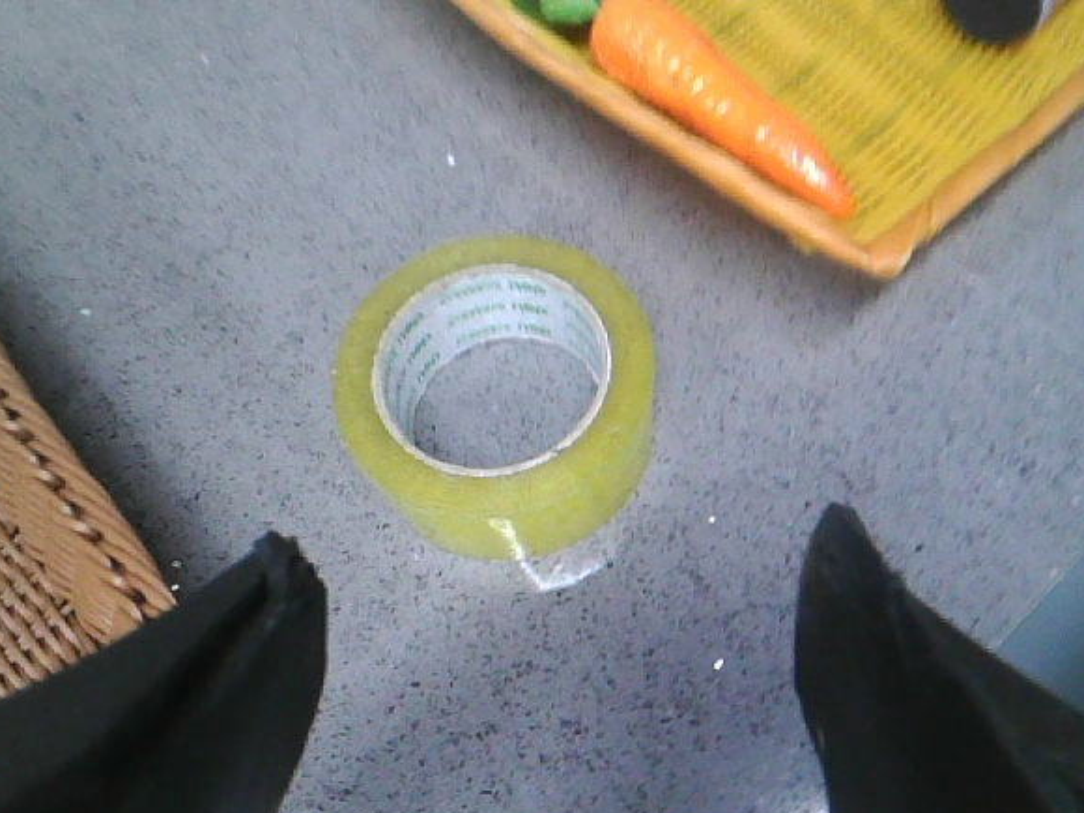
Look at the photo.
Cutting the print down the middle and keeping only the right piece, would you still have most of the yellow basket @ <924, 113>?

yes

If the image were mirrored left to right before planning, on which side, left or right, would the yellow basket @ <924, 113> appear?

left

